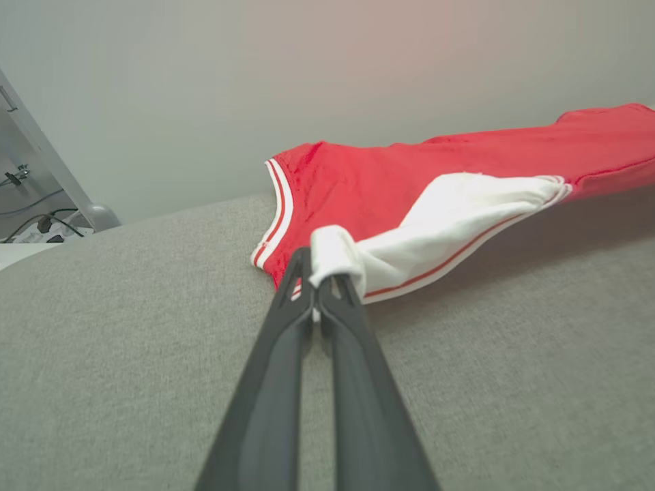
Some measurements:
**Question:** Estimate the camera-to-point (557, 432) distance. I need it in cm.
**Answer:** The depth is 16.6 centimetres.

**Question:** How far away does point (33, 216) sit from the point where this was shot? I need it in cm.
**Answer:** Estimated at 97.4 centimetres.

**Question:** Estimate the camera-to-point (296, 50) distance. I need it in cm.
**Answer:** 44.5 centimetres or so.

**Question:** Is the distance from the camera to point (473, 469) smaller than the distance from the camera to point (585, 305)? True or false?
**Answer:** true

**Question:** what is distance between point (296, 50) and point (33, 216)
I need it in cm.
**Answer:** 105.6 centimetres

